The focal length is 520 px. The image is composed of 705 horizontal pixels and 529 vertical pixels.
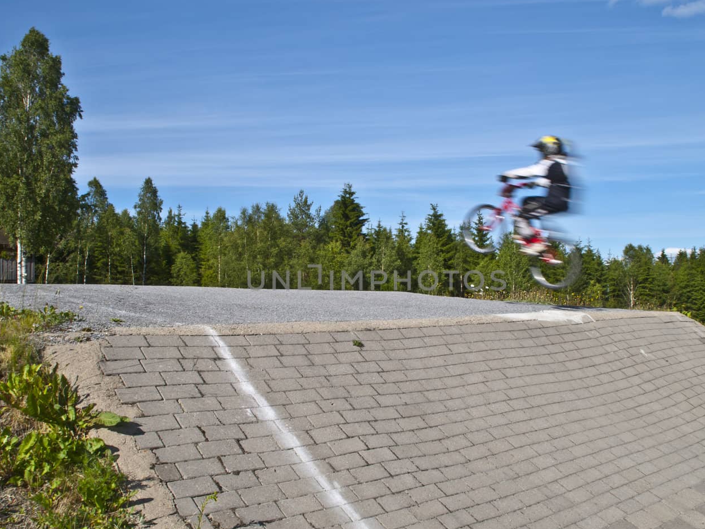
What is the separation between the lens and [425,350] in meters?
6.99

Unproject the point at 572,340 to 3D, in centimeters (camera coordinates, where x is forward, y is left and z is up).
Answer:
(919, -399, -137)

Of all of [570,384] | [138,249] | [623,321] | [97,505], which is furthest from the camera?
[138,249]

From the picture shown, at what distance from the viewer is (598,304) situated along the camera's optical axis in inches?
743

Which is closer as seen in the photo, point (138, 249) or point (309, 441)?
point (309, 441)

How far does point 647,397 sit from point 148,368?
7.51 meters

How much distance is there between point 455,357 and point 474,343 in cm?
71

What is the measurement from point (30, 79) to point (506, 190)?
27.5 meters

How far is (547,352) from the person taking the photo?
836 centimetres

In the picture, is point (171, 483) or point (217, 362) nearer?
point (171, 483)

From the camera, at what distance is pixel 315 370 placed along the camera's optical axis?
226 inches

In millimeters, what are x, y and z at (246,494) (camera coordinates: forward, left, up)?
(3807, 775, -1692)

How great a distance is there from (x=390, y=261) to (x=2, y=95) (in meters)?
23.2

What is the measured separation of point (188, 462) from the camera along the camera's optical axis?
392cm

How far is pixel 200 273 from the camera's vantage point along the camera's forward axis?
179 ft

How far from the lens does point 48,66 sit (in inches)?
1089

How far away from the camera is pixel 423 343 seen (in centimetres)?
716

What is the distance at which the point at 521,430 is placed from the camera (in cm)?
598

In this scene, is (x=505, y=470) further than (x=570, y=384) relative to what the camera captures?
No

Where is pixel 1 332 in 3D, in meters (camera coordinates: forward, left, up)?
(5.20, 3.42, -0.67)

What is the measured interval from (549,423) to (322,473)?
3428mm

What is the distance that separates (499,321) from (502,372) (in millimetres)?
1882

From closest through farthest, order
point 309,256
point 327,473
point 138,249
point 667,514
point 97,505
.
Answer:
point 97,505 → point 327,473 → point 667,514 → point 309,256 → point 138,249
